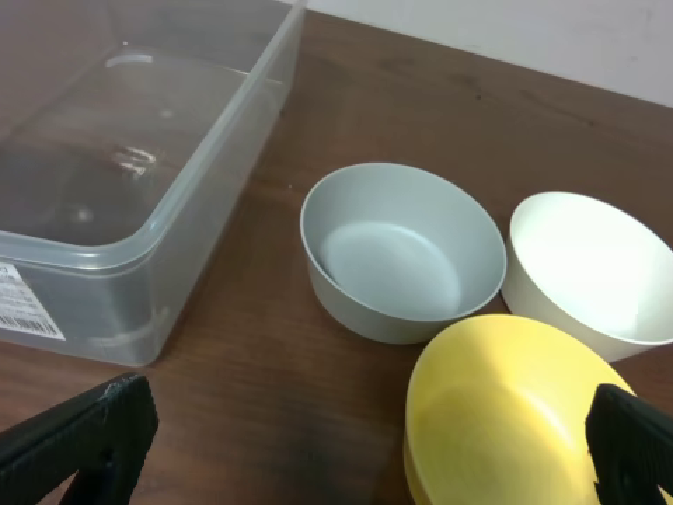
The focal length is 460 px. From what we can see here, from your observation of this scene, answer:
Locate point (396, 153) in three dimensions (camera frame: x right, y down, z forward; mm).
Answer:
(52, -86, 393)

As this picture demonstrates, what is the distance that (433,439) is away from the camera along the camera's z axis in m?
0.226

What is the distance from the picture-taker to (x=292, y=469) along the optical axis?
21.1cm

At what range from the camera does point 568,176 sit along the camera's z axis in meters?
0.412

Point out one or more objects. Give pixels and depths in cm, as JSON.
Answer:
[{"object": "yellow bowl", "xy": [509, 407], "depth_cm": 24.4}, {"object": "table", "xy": [635, 147], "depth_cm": 46.9}]

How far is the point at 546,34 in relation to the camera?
1.751ft

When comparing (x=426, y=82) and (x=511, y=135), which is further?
(x=426, y=82)

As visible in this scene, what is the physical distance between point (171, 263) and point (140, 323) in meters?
0.028

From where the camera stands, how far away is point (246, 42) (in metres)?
0.397

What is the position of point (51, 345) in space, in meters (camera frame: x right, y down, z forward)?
(-0.135, 0.044, 0.223)

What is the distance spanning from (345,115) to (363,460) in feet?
0.999

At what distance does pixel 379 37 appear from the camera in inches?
21.82

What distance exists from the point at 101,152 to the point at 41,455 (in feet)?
1.025

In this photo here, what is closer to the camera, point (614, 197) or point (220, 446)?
point (220, 446)

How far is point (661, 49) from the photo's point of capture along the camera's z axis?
0.518 m

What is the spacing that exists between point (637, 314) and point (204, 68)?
41.3 cm

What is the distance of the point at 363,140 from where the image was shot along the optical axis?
1.308 ft

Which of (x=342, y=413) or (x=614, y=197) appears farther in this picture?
(x=614, y=197)
